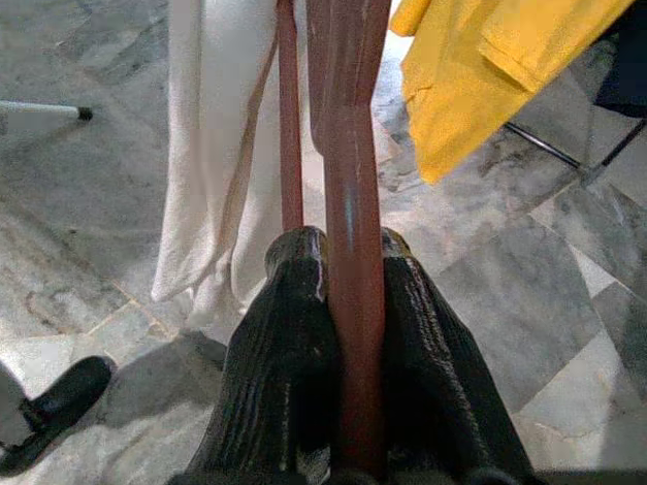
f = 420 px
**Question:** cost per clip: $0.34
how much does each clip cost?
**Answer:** $0.34 per clip

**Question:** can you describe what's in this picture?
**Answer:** a black gripper is around a reddish-brown strip above a marble-look tiled floor, with white and yellow cloth hanging nearby and a dark shoe at the lower left.

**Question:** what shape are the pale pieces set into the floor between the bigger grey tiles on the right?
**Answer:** they look like triangles.

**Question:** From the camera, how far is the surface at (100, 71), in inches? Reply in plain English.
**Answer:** About 38.2 inches from the camera.

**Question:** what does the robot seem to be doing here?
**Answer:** it seems to be handling a long reddish-brown strip near some hanging cloth.

